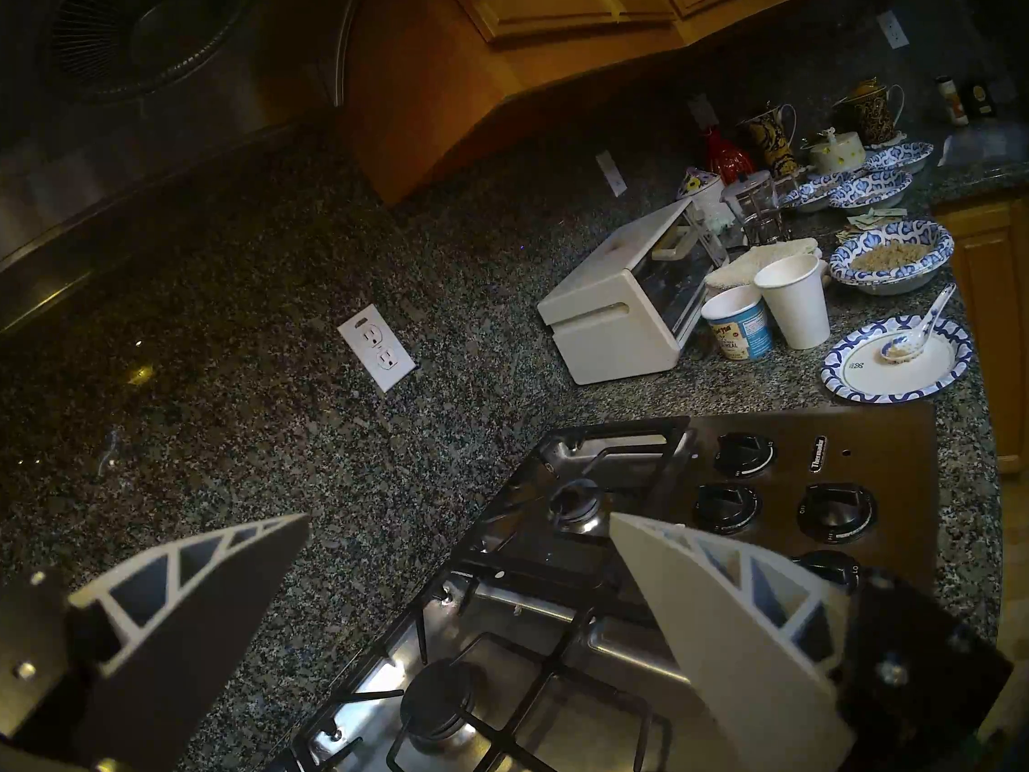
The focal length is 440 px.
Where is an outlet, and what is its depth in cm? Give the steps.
Location: (367, 332)
Opposite edges: (354, 315), (399, 378)
Size in the image = sqrt((399 - 354)^2 + (378 - 315)^2) = 77 px
True size ≈ 11.0 cm
Depth = focal length * true size / size in the image = 440 * 11.0 / 77 = 62.9 cm
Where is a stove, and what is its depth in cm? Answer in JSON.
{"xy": [524, 713], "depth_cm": 34.7}
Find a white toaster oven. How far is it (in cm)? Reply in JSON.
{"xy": [621, 316], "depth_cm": 70.5}
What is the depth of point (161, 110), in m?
0.396
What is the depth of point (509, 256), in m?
0.807
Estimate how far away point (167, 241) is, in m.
0.484
